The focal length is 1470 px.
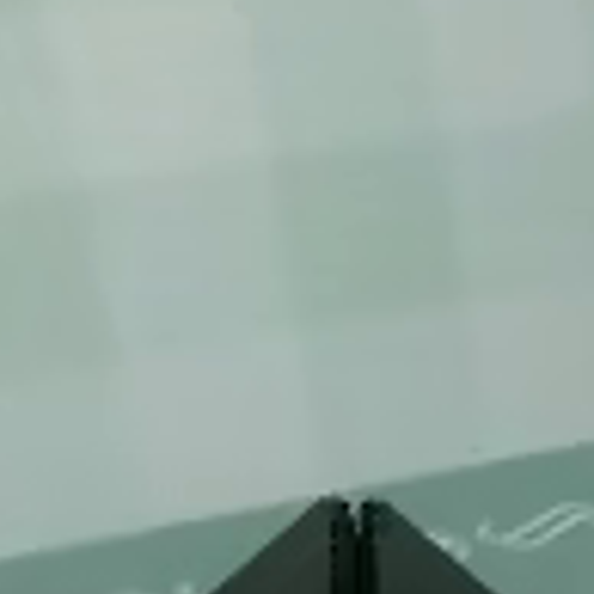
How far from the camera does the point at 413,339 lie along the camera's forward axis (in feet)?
1.09

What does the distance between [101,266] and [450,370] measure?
0.272 ft

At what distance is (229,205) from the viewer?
32.0 cm

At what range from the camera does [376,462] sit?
33.5 cm

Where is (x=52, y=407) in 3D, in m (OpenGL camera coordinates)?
(-0.052, -0.024, -0.316)

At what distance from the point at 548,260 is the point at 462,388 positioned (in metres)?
0.04

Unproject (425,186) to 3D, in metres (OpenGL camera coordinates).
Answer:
(0.029, 0.025, -0.330)

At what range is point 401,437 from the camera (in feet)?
1.10

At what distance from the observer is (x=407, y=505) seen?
339 millimetres

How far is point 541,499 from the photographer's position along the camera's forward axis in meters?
0.35

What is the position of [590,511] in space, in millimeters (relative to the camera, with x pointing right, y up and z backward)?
(71, -52, -350)

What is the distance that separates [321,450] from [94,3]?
0.357 ft

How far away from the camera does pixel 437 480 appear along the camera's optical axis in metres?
0.34

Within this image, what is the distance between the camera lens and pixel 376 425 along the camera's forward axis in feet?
1.10

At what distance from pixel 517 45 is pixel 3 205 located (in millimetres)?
119

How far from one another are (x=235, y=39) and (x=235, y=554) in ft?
0.37

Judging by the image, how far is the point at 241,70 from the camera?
0.32 metres

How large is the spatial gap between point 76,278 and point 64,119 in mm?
33
